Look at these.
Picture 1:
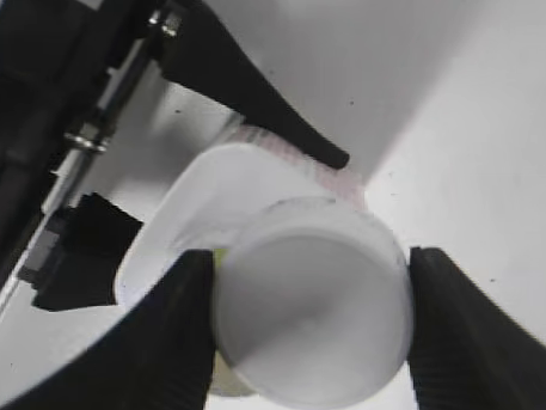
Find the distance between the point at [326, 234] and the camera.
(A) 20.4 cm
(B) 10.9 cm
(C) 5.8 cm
B
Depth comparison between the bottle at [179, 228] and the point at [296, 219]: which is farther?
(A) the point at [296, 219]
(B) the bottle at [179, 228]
B
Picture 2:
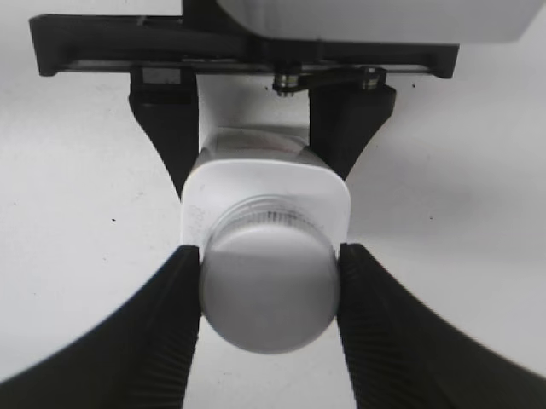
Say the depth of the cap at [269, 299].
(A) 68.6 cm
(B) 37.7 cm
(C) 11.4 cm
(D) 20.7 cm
C
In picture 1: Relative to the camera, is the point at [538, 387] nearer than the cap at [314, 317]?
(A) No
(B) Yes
B
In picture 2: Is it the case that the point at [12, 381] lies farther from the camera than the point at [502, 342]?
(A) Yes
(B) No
B
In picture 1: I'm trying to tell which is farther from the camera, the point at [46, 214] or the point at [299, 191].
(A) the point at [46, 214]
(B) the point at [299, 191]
A
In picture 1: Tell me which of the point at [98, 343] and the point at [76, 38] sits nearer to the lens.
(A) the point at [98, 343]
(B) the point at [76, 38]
A
